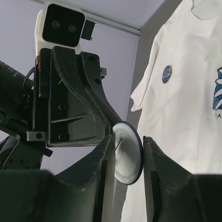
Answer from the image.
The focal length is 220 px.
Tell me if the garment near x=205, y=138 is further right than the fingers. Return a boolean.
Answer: true
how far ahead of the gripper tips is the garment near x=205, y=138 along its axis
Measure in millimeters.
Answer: around 115 mm
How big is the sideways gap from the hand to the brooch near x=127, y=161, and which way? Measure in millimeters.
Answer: left: 1 mm
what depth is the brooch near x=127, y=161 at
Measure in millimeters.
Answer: around 142 mm
